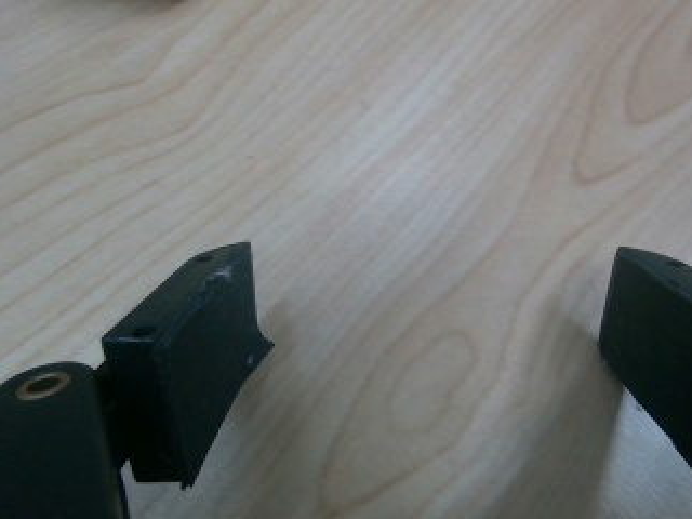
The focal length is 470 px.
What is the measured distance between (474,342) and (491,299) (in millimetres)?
11

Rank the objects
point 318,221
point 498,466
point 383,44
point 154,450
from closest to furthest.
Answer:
point 154,450 < point 498,466 < point 318,221 < point 383,44

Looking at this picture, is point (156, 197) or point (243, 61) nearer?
point (156, 197)

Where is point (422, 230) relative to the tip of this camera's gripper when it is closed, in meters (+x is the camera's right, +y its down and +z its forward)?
(-0.001, -0.015, 0.003)

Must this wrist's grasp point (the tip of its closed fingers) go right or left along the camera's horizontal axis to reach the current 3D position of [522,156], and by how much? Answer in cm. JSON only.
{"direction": "right", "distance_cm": 2.8}

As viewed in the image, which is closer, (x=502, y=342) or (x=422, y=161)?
(x=502, y=342)

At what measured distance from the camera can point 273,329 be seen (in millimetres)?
106

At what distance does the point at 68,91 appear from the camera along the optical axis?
14.4cm

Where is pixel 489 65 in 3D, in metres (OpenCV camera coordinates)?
(0.043, -0.059, 0.138)

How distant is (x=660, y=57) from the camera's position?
13.6 centimetres

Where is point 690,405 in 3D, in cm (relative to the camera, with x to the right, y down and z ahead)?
(5.1, 2.2, 6.5)

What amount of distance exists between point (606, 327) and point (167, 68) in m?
0.140

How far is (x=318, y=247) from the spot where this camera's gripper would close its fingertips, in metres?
0.028

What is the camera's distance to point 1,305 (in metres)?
0.114

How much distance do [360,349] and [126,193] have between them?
0.073m

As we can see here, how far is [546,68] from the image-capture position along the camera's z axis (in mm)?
137

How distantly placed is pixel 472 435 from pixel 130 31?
15.6cm

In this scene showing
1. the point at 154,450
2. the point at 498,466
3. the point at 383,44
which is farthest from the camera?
the point at 383,44

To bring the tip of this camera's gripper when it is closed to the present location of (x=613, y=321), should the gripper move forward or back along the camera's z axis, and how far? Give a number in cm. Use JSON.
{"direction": "back", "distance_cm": 2.9}

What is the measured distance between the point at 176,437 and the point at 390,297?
0.056 metres

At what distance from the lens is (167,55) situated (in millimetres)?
148

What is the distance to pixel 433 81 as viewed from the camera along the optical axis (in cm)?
13.6

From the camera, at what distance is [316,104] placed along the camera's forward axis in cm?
13.5

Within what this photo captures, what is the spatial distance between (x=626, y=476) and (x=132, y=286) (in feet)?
0.372

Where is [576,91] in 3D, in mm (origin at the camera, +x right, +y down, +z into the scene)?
(68, -49, 132)

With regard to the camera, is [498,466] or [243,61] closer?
[498,466]

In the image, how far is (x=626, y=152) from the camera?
4.78 inches
